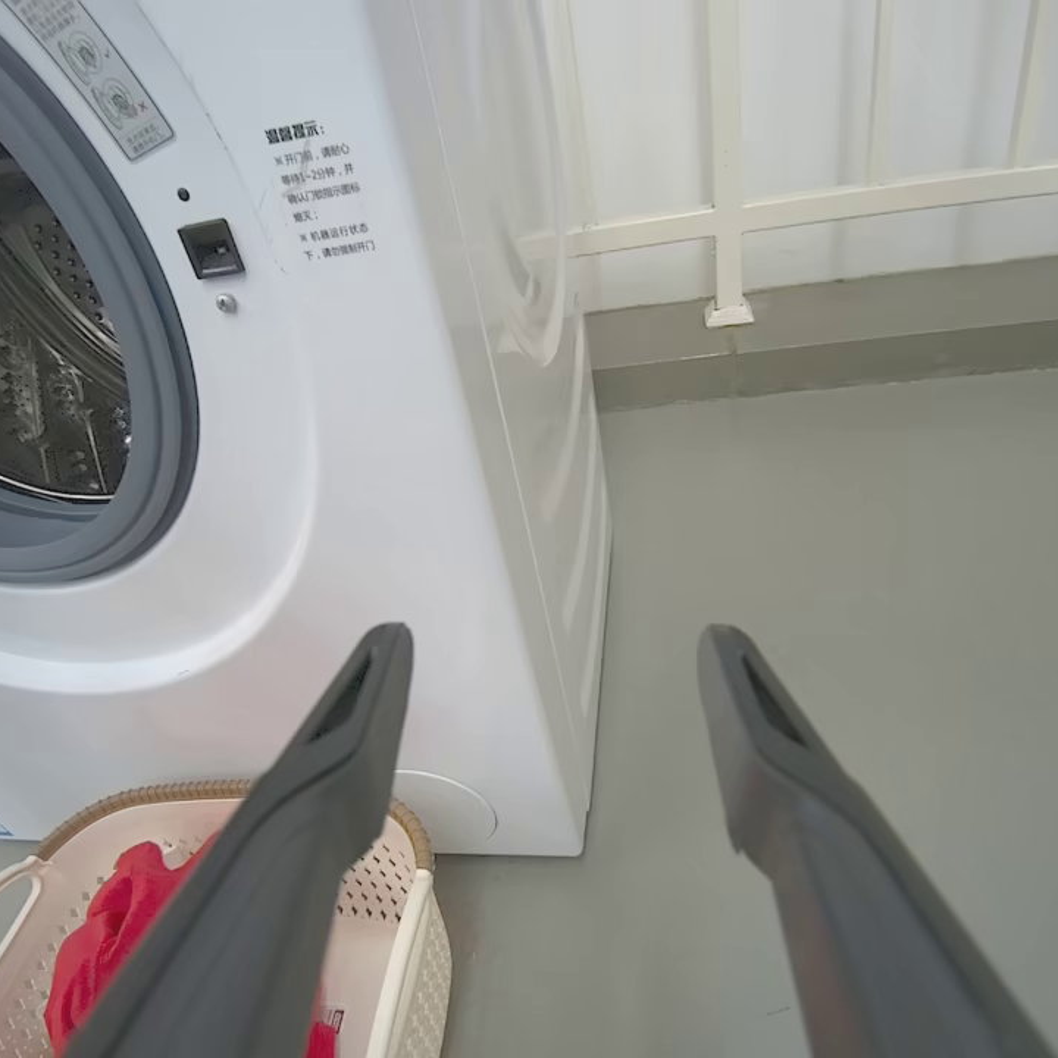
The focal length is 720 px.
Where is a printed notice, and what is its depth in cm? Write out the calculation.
Pixel: (319, 181)
Edge pixels: (283, 199), (360, 181)
Size in pixels = √((360 - 283)² + (199 - 181)²) = 79 px
Real size ≈ 3.1 cm
Depth = focal length · real size / size in pixels = 720 · 3.1 / 79 = 28.3 cm
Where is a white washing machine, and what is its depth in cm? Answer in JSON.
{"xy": [91, 394], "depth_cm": 66.3}
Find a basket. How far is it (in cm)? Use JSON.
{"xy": [397, 979], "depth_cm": 34.9}
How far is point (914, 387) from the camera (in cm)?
99.2
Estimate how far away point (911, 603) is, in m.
0.683
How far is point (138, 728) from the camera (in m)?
0.491
